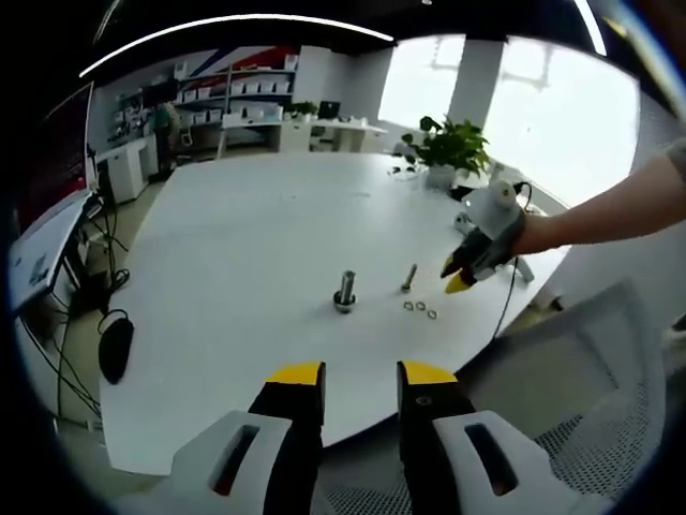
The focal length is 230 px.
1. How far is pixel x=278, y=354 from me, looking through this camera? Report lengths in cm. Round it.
27
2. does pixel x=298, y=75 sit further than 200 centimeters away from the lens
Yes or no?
yes
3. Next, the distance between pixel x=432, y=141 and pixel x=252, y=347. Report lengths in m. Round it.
1.01
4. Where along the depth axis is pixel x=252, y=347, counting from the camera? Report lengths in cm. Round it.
27
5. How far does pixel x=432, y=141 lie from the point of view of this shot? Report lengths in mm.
873
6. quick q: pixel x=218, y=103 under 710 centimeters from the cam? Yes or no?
yes
